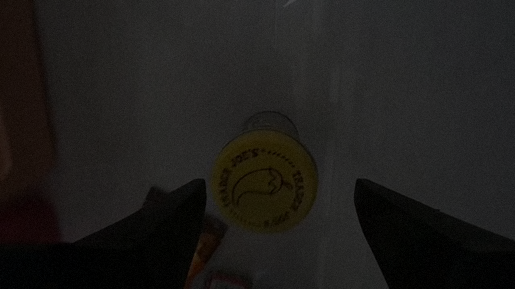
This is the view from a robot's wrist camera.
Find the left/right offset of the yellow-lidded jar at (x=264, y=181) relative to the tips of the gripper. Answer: Around 0.3 inches left.
